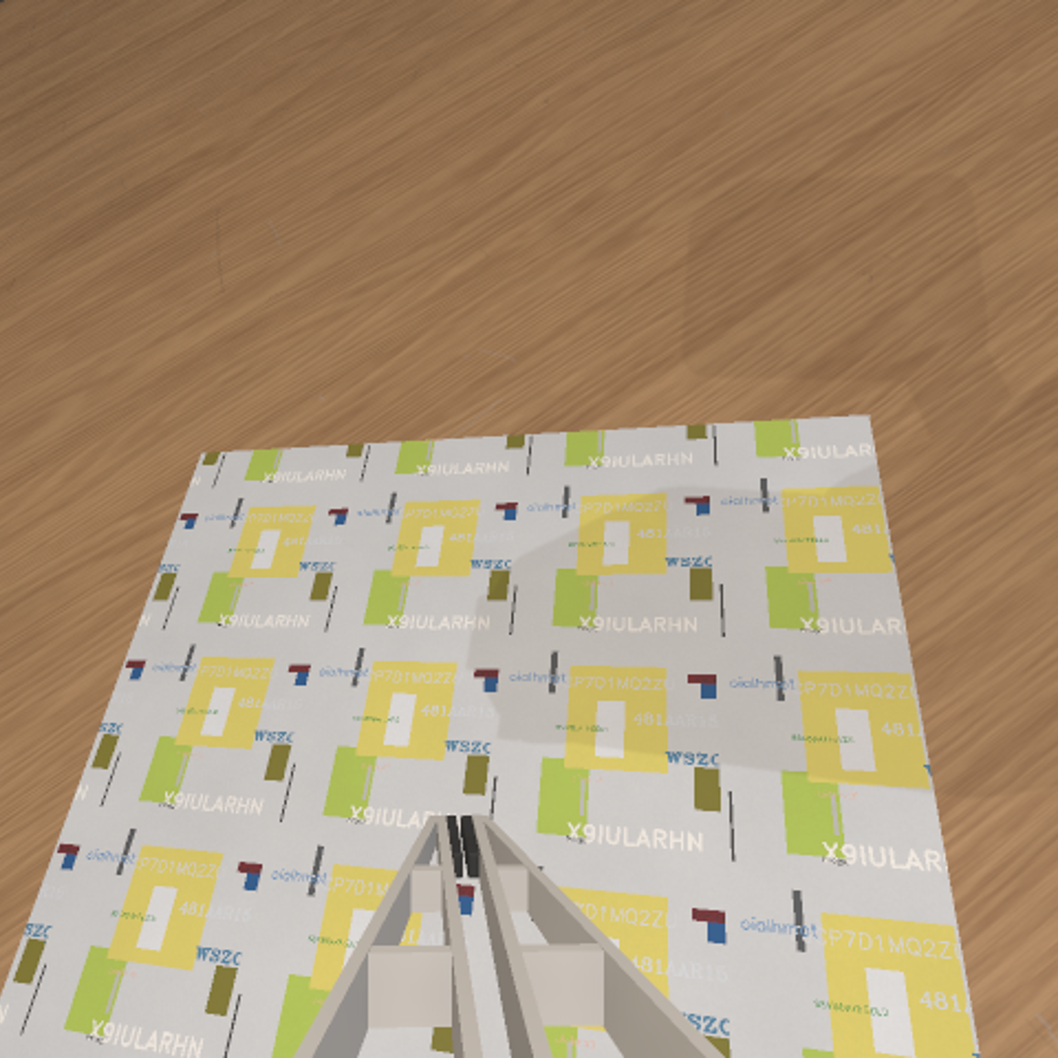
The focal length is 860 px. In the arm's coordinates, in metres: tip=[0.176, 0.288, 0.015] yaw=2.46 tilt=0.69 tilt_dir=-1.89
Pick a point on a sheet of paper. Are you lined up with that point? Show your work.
Sheet of paper: at (532, 688)
Going straight down, the gripper lands at: (498, 876)
Gap right in the picture ≈ 0.011 m
Gap up in the picture ≈ 0.045 m
Picture right, in the arm's axes = (cos(yaw), sin(yaw)) = (cos(2.46), sin(2.46)) = (-0.777, 0.630)
Picture up, in the arm's axes = (-sin(yaw), cos(yaw)) = (-0.630, -0.777)
Move = gap right × picture right + gap up × picture up = 0.011 × (-0.777, 0.630) + 0.045 × (-0.630, -0.777) = (-0.037, -0.028) m
New position = tip + move = (0.176, 0.288) + (-0.037, -0.028) = (0.139, 0.260) m
Length of the move = √((-0.037)² + (-0.028)²) = 0.046 m
Lined up (within 0.02 m)? 0.046 ≥ 0.02, so no
